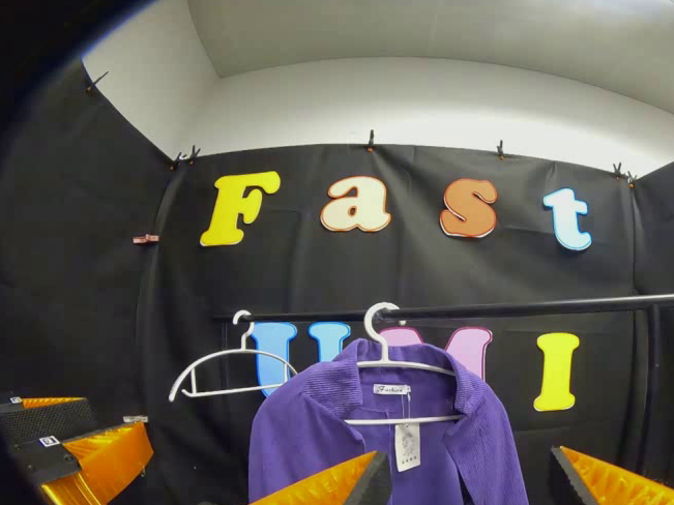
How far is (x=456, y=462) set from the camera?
1.265 ft

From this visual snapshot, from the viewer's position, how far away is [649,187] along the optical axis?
0.915 m

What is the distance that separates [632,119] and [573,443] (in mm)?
2241

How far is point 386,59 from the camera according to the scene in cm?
180.7

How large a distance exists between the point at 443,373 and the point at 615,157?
5.270ft

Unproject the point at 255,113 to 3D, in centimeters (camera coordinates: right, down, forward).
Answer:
(-53.1, -87.6, 170.0)

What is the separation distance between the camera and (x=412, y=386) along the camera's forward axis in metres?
0.447

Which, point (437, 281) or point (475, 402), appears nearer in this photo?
point (475, 402)

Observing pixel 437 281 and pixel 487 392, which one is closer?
pixel 487 392

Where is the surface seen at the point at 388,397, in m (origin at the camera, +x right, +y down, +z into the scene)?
(0.065, 0.240, 0.441)

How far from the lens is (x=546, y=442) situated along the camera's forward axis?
746mm

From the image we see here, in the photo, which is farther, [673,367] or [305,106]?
[305,106]

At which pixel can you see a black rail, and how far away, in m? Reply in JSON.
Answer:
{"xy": [524, 308], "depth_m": 0.330}

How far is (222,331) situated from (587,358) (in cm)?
124.4

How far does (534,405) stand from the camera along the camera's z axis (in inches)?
31.58

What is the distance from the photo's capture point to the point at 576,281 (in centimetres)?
92.3

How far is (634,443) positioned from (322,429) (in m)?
1.187

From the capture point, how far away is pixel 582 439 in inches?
28.42

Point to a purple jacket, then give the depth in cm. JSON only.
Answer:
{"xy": [410, 482], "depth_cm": 39.4}

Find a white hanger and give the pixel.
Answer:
(384, 346)
